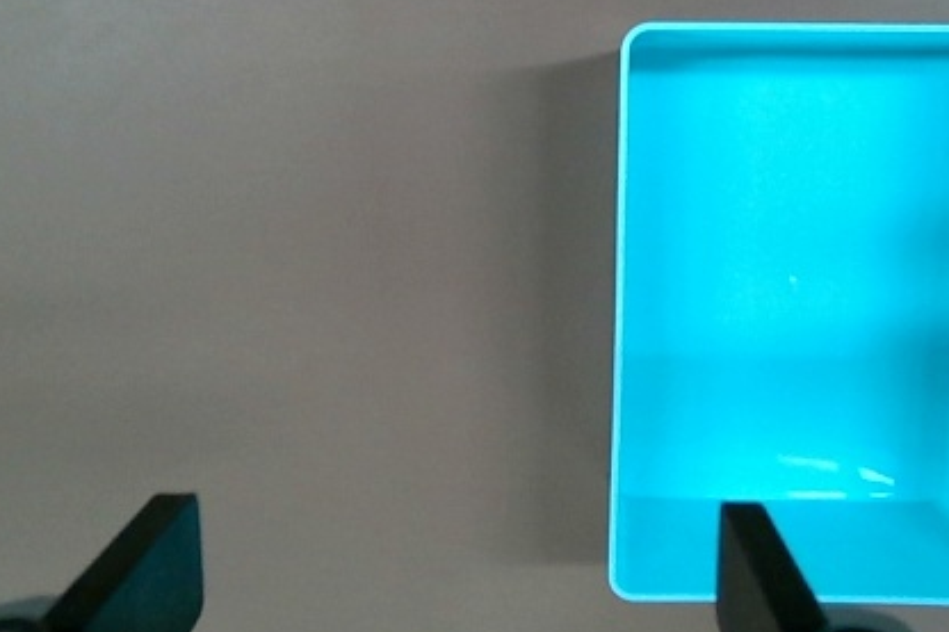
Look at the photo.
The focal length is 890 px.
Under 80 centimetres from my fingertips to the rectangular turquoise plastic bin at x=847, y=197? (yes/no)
yes
